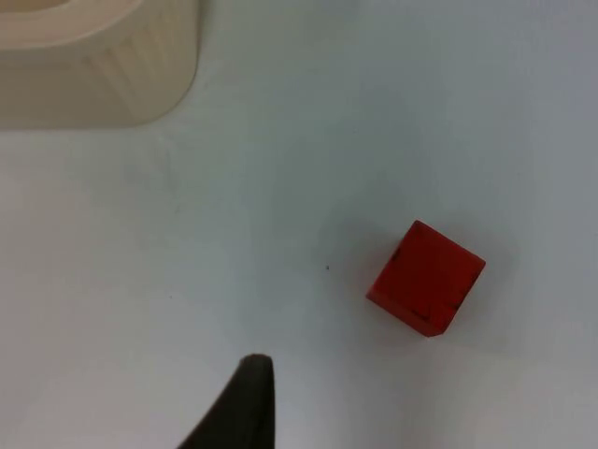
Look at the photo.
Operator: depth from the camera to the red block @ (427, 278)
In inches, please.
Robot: 13.2 in
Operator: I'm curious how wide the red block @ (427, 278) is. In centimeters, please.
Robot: 4.9 cm
